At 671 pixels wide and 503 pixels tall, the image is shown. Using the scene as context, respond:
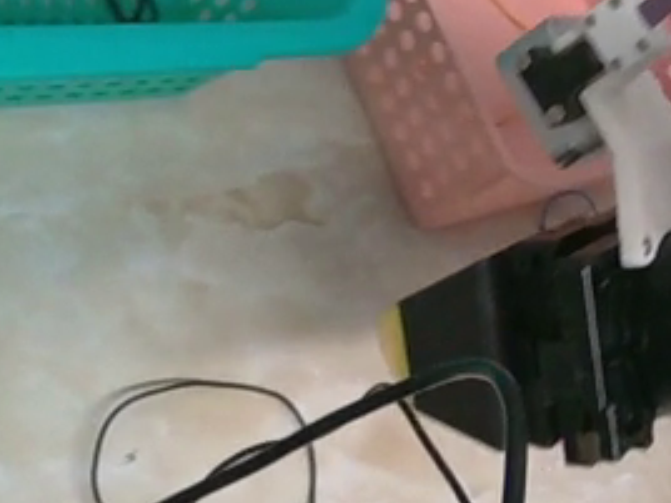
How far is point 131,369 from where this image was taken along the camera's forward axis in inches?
15.17

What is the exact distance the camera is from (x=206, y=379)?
39.6cm

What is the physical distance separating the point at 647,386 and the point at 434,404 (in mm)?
66

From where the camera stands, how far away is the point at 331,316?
432 mm

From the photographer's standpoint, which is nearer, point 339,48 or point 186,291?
point 339,48

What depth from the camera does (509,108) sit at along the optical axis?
0.526m

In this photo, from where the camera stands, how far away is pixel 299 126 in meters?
0.461

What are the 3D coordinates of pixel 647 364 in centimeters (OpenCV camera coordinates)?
(8.8, 3.2, 27.0)

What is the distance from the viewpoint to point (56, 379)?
37.2 cm

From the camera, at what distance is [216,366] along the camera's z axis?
0.400 m

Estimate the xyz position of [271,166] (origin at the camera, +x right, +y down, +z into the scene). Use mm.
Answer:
(-27, -38, 447)

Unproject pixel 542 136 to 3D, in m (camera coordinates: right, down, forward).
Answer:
(0.060, -0.033, 0.280)

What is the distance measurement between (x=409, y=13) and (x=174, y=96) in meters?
0.106

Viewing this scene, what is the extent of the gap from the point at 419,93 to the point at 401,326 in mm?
158

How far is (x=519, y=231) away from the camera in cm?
49.9

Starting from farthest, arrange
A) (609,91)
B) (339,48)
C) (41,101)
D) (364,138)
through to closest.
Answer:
(364,138)
(41,101)
(339,48)
(609,91)

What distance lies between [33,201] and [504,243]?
0.724ft

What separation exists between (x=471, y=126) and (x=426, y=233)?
78mm

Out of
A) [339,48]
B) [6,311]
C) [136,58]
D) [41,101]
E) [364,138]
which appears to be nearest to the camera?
[136,58]

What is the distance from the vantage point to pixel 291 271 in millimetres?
431

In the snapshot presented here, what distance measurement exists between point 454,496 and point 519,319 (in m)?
0.163
